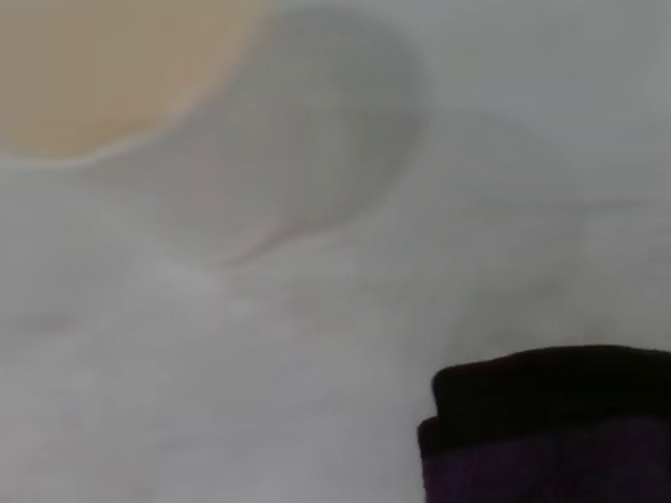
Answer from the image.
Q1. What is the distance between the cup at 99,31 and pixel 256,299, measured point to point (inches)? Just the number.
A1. 4.6

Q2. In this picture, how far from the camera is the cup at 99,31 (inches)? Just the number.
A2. 13.2

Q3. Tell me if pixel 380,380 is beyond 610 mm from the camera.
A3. No

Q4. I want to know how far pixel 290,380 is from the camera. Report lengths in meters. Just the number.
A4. 0.281

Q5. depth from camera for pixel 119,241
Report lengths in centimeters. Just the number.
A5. 31.2

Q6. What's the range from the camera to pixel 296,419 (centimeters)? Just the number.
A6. 27.7

